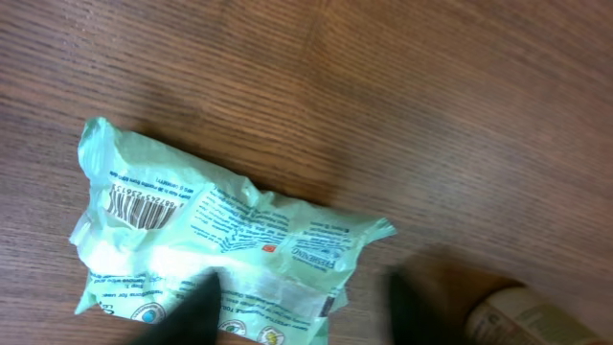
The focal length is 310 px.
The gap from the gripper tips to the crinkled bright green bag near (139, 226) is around six centimetres.
